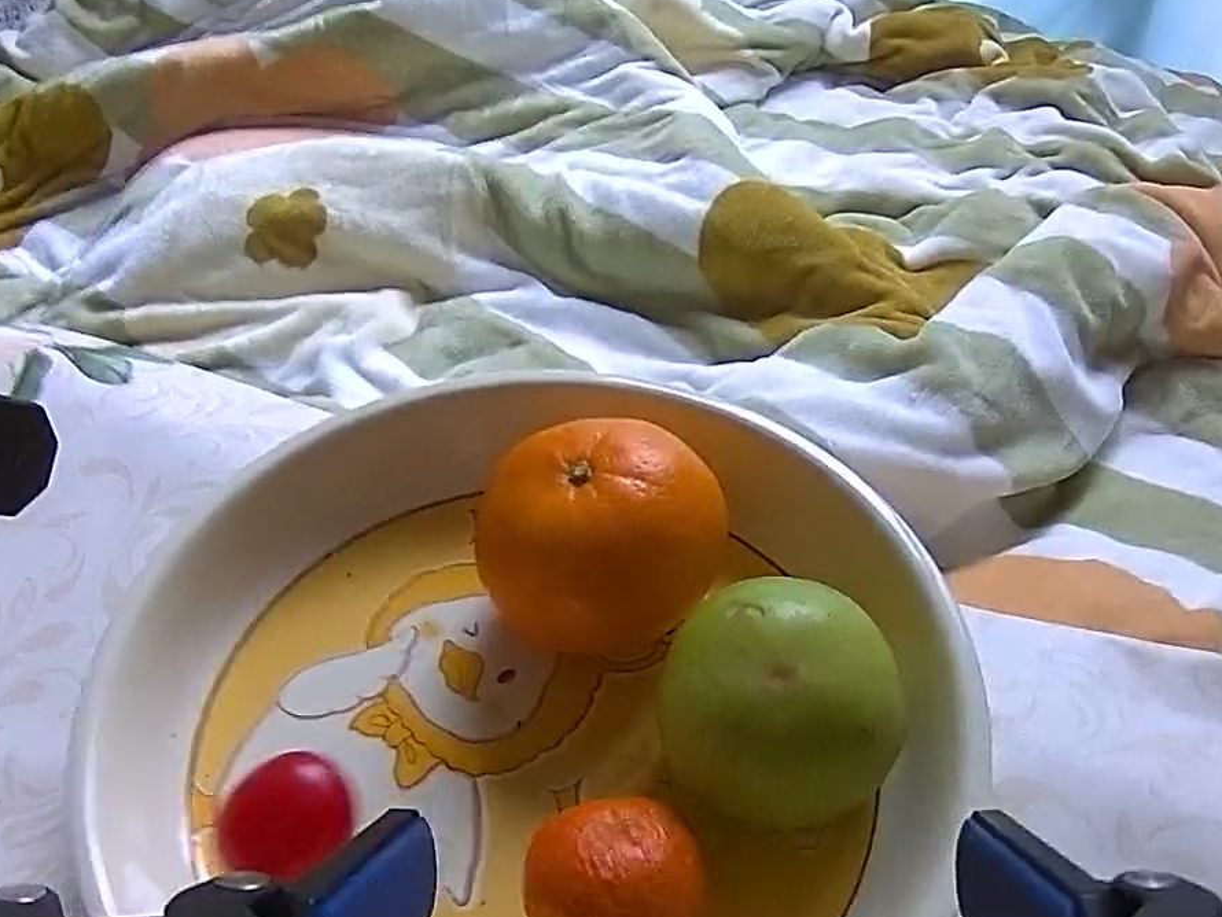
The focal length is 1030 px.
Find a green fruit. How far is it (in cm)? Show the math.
Position in the image: (777, 685)
Edge pixels: (781, 577), (781, 828)
Span in the image = 828 - 577 = 251 px
True span ≈ 4.9 cm
Distance = focal length × true span / span in the image = 1030 × 4.9 / 251 = 20.1 cm
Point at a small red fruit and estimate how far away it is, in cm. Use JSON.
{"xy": [289, 809], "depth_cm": 19.0}
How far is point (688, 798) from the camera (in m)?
0.218
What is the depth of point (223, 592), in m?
0.235
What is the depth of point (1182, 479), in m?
0.557
